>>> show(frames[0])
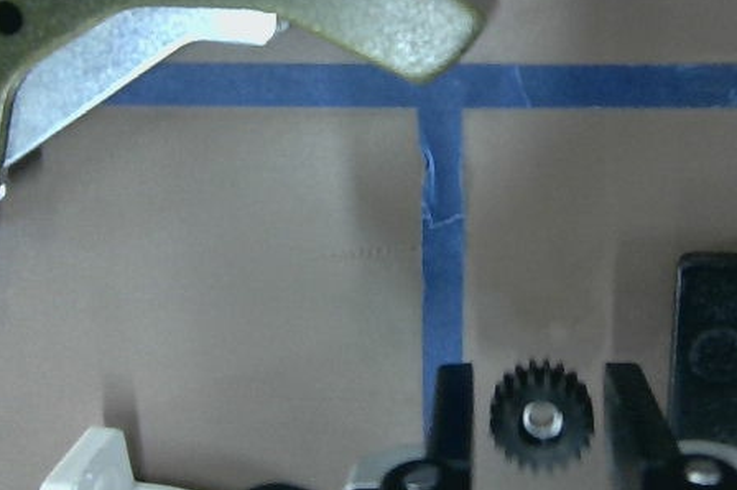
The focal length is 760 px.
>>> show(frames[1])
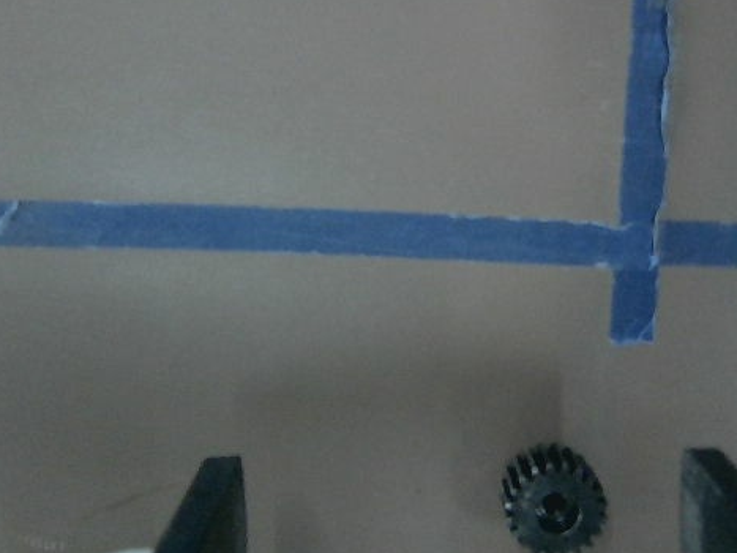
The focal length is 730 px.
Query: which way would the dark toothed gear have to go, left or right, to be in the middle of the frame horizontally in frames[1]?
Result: left
